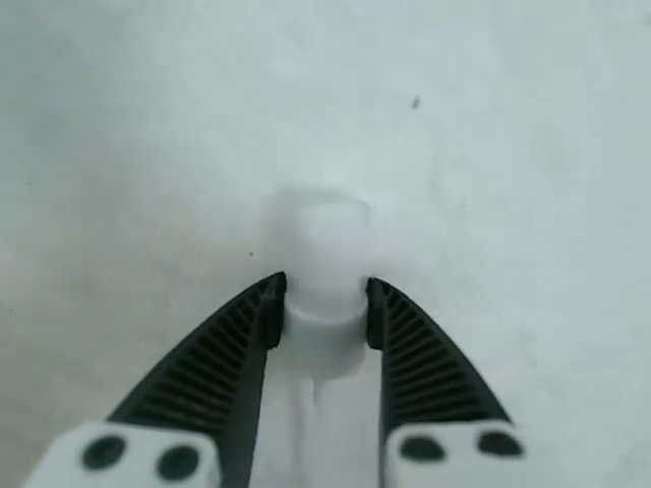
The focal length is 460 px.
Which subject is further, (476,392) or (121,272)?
(121,272)

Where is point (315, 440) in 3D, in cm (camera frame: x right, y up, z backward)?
(-0.8, -6.7, -15.7)

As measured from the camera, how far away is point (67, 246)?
0.422ft

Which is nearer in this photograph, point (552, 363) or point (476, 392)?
point (476, 392)

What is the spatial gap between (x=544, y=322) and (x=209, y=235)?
0.097m

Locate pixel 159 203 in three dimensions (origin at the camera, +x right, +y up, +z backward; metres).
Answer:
(-0.048, 0.011, -0.122)

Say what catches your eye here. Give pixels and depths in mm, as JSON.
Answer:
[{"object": "table", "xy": [529, 122], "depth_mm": 109}]

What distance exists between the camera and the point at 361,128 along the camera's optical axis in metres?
0.111

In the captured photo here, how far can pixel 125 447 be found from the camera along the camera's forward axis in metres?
0.073

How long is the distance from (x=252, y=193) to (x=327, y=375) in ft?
0.201

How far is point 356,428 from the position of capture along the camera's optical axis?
0.154 m

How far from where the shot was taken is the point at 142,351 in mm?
142

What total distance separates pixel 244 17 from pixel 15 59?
57 mm

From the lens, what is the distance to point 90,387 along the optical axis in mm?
149

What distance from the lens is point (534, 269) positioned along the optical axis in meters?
0.124

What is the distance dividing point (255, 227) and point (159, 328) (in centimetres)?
4.6

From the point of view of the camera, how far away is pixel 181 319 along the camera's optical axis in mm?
137

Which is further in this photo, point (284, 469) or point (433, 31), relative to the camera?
point (284, 469)
